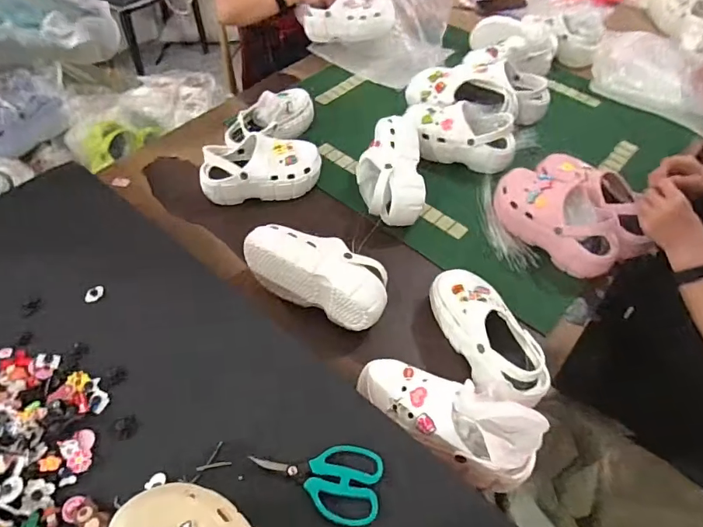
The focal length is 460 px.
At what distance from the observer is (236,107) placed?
121.2 centimetres

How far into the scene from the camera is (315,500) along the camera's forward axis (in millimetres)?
516

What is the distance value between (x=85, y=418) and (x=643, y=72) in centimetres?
154.1

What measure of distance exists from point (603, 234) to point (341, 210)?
489mm

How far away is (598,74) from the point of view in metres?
1.334

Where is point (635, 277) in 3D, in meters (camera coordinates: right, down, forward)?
(0.601, 0.030, 0.996)

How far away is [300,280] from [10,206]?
1.543ft

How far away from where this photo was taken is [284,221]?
0.931m

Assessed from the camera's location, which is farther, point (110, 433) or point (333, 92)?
point (333, 92)

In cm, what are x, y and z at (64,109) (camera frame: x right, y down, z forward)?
(-66.6, -35.9, 104.7)

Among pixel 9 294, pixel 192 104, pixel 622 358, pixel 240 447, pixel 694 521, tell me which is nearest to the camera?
pixel 240 447

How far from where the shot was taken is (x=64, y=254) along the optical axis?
27.67 inches

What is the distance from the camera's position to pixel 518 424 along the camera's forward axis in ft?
1.926

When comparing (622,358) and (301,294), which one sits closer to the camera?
(301,294)

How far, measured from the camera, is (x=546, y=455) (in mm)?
763

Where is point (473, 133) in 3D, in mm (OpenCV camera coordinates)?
(264, -282, 1013)

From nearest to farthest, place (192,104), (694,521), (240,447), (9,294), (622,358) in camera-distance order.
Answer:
(240,447)
(9,294)
(694,521)
(622,358)
(192,104)

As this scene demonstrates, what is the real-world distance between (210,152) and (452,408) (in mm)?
666

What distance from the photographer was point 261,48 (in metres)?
1.497

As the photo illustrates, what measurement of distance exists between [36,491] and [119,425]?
0.102 m

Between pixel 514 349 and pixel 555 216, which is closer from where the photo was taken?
pixel 514 349

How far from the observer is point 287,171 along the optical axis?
93.9 centimetres

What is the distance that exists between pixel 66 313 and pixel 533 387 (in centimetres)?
68.8
